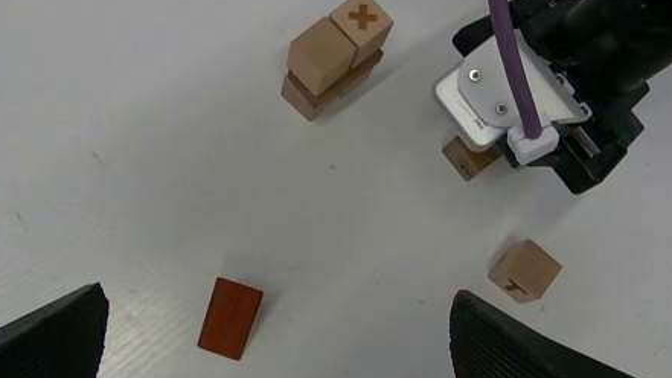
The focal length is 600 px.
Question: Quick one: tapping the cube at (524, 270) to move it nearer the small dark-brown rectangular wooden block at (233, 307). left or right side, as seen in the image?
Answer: right

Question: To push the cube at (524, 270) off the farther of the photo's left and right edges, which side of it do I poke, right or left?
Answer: right

